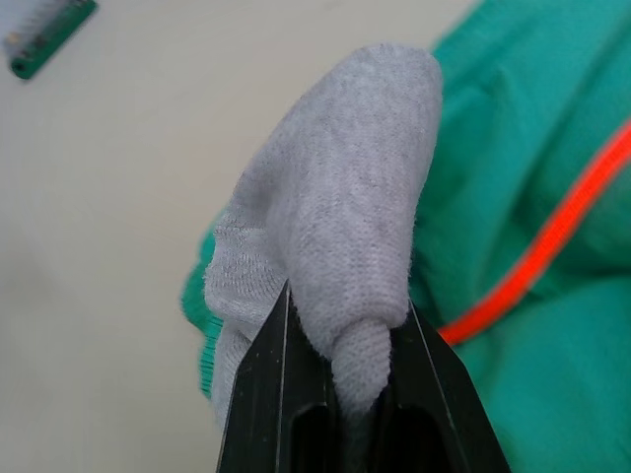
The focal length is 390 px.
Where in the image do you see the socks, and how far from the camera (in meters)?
(345,218), 0.065 meters

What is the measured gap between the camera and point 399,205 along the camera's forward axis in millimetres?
71

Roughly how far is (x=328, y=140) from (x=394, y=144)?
0.014 meters

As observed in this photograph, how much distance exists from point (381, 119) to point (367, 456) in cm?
6.4

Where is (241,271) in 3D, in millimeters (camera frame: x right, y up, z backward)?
(-22, -11, -116)

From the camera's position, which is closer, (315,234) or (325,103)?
(315,234)

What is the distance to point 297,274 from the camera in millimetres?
66

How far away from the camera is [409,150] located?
8.2 centimetres

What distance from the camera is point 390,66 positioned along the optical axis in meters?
0.094

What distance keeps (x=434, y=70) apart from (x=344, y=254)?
0.215ft

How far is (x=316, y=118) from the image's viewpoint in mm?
89

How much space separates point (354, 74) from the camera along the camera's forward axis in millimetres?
93

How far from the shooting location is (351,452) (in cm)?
6.1

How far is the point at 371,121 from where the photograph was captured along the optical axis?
82 mm

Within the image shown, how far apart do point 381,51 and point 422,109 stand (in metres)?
0.021

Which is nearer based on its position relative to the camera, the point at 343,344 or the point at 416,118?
the point at 343,344

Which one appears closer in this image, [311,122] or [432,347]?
[432,347]

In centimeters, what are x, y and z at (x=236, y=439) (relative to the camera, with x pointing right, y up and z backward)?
(-1.1, -2.9, -5.5)
